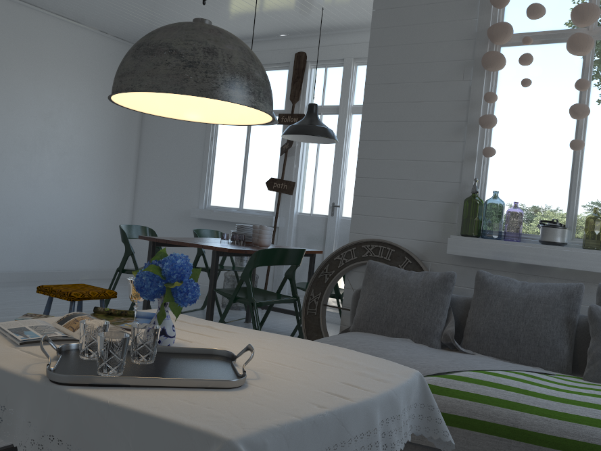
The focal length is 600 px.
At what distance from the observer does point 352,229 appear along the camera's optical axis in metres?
4.78

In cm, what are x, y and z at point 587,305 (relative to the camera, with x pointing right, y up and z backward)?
(183, -51, -383)

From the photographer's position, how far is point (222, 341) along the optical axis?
2.42 metres

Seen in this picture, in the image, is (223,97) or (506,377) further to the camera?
(506,377)

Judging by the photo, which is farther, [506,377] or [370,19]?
[370,19]

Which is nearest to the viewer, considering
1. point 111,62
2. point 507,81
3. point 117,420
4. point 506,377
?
point 117,420

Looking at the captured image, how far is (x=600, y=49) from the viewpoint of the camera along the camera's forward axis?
3.92 m

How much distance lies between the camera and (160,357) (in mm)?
2029

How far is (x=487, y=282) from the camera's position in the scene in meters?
3.72

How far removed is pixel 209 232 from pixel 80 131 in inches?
116

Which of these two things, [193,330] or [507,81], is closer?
[193,330]

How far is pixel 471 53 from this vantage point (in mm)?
4316

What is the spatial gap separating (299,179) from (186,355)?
598cm

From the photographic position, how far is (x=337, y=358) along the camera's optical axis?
2.30m

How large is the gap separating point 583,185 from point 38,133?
693 cm

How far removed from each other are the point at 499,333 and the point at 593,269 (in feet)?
2.40

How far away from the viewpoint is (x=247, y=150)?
846 cm

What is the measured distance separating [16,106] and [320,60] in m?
4.03

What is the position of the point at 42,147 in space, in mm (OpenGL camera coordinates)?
(-3542, 1066, -8205)

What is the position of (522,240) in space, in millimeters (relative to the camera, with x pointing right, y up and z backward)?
(1512, -101, -4083)

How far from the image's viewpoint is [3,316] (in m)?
5.80

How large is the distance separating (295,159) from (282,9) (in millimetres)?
1890

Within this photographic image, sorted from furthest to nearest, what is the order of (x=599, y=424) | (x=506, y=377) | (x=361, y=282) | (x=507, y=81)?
(x=361, y=282), (x=507, y=81), (x=506, y=377), (x=599, y=424)
